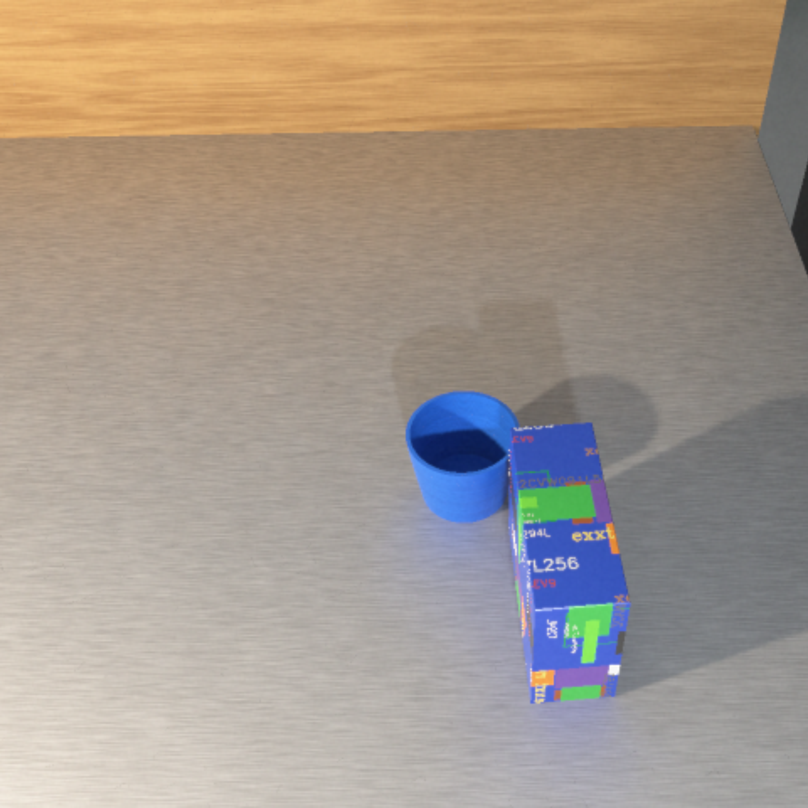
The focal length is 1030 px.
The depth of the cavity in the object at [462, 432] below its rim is 8 centimetres.
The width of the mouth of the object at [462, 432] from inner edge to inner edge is 10 centimetres.
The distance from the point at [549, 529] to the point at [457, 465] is 24 centimetres.
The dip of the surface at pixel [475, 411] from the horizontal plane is 83 deg.
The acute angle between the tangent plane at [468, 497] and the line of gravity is 8 deg.
